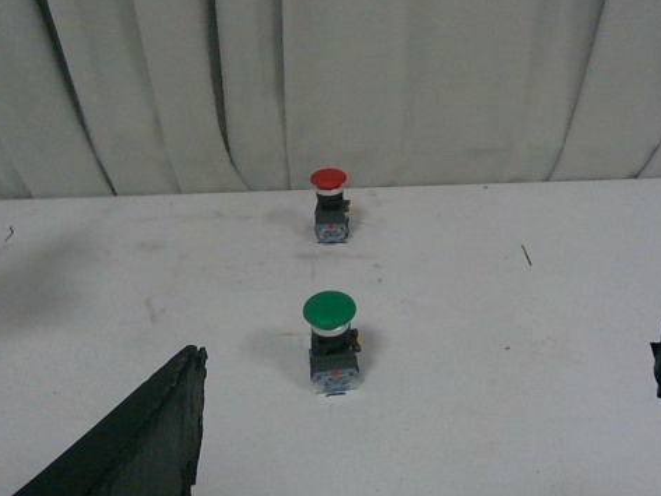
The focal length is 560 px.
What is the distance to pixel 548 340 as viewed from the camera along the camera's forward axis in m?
0.47

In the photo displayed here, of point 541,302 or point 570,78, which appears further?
point 570,78

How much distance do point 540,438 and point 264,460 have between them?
0.641 ft

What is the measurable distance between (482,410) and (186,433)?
363 mm

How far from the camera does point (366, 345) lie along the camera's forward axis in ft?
1.59

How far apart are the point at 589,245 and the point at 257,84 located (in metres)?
0.41

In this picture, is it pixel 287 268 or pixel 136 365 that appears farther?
pixel 287 268

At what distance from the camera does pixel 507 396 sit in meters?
0.42

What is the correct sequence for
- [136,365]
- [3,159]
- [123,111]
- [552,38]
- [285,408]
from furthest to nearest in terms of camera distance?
[3,159], [123,111], [552,38], [136,365], [285,408]

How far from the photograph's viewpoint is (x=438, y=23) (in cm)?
57.7

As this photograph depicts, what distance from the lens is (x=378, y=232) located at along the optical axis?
634 millimetres

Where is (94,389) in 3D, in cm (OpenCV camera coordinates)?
(-19.1, 11.4, 46.7)

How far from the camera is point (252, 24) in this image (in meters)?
0.58

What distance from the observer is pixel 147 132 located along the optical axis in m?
0.68

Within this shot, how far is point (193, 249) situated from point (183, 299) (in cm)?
8.8

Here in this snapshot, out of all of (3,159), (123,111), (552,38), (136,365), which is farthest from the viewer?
(3,159)

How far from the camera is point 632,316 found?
0.49m

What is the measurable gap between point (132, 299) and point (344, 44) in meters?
0.35

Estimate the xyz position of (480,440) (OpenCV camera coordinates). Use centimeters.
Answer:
(10.6, 13.7, 39.4)

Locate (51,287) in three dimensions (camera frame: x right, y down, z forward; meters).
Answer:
(-0.287, 0.040, 0.591)

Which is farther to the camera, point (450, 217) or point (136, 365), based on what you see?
point (450, 217)

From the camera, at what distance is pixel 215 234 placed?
0.66 m

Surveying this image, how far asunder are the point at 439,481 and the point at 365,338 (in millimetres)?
147
